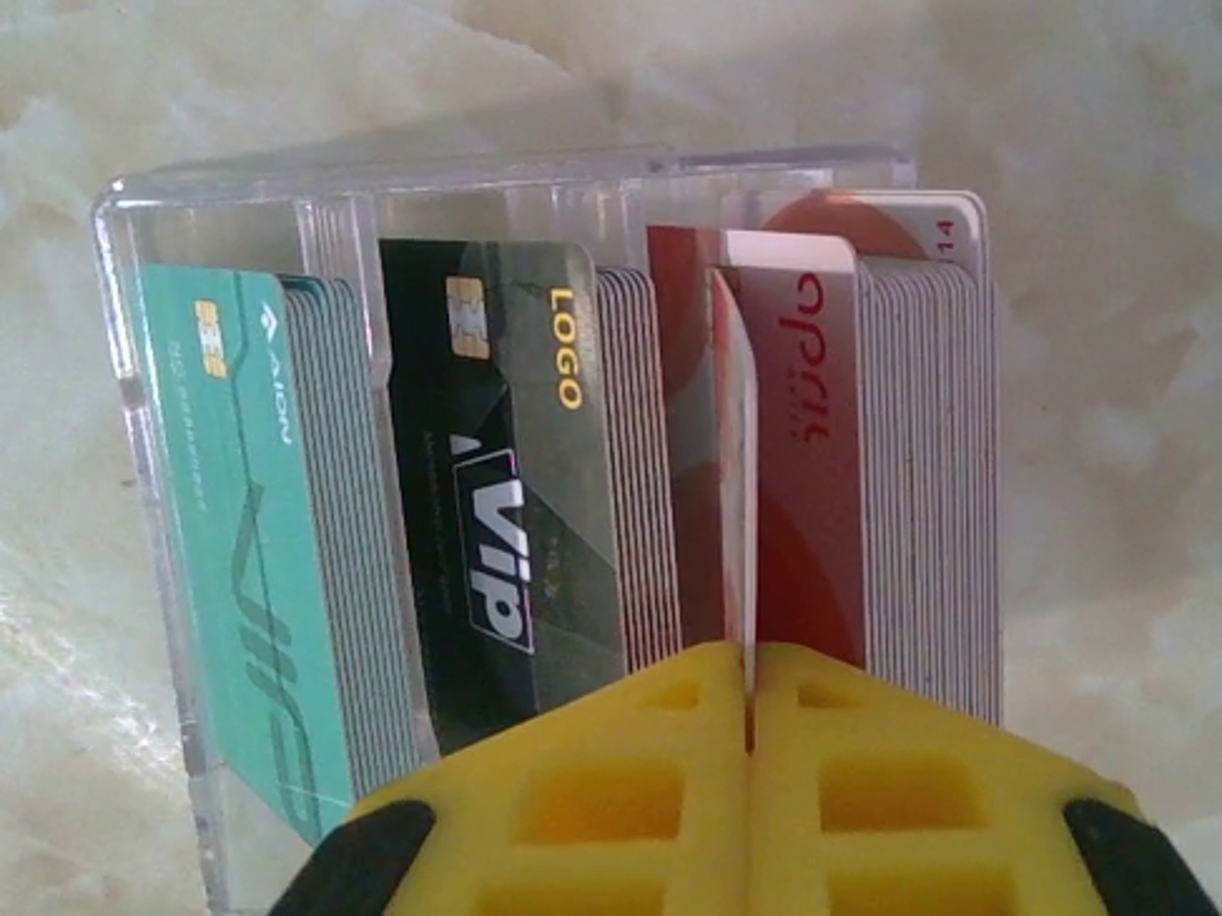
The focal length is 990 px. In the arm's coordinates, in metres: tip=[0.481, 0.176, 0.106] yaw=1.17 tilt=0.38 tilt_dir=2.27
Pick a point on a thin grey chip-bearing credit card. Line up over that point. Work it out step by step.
Thin grey chip-bearing credit card: pixel (498, 402)
Going straight down, the gripper lands at: (693, 574)
Error right in the picture ≈ -0.024 m
Error up in the picture ≈ 0.020 m
Picture right, in the arm's axes = (cos(yaw), sin(yaw)) = (cos(1.17), sin(1.17)) = (0.390, 0.921)
Picture up, in the arm's axes = (-sin(yaw), cos(yaw)) = (-0.921, 0.390)
Move = error right * picture right + error up * picture up = -0.024 * (0.390, 0.921) + 0.020 * (-0.921, 0.390) = (-0.028, -0.014) m
New position = tip + move = (0.481, 0.176) + (-0.028, -0.014) = (0.453, 0.162) m
Length of the move = sqrt((-0.028)^2 + (-0.014)^2) = 0.031 m
Lined up before the move (within 0.02 m)? 0.031 >= 0.02, so no
